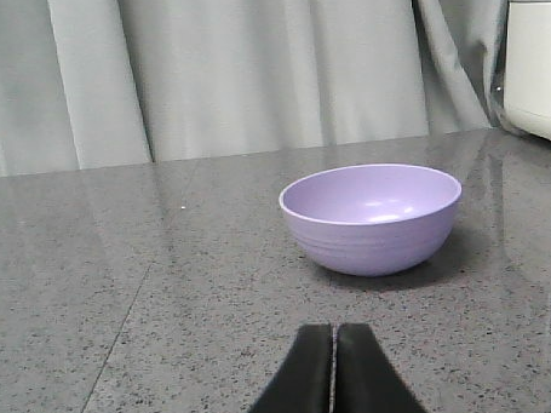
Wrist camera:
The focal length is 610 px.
**Question:** What's the approach distance from the fingertips to the bowl?
**Answer:** 26 cm

**Question:** Which way is the bowl from the fingertips, left or right, and how far?
**Answer:** 4 cm to the right

